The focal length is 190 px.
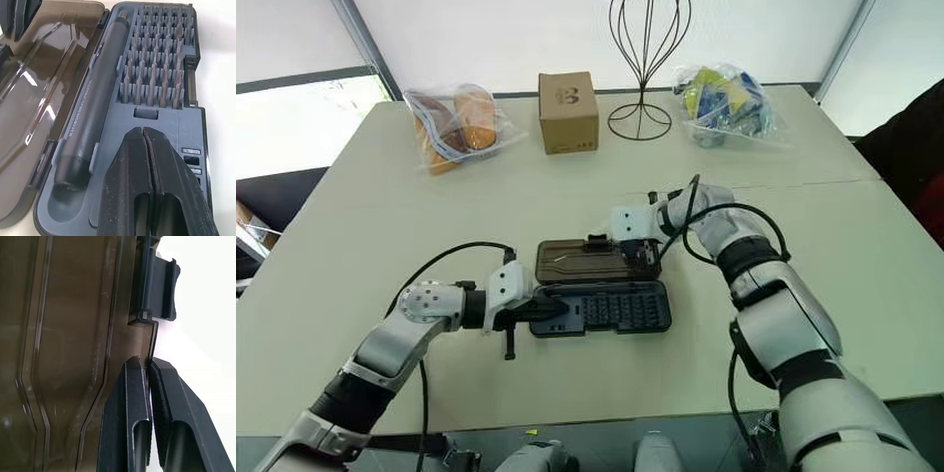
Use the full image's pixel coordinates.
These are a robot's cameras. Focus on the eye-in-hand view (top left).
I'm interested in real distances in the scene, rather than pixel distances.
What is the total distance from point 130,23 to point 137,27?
0.045ft

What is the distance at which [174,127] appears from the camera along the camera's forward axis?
0.350 feet

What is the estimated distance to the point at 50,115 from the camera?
0.446 ft

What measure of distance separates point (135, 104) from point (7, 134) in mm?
86

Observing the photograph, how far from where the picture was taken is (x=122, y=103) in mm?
121

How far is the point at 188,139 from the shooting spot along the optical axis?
0.102m

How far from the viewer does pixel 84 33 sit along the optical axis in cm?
18.9

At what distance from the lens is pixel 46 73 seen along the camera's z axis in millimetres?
160

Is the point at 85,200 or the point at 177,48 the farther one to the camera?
the point at 177,48

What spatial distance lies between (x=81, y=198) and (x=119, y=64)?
85 millimetres

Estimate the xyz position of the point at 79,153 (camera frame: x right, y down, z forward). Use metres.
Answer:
(-0.018, 0.017, 0.091)

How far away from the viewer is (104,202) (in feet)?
0.203

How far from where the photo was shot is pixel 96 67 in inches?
4.90

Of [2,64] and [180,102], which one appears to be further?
[2,64]

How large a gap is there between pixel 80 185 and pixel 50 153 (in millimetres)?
30

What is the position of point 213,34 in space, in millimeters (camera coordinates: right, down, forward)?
(91, -80, 181)
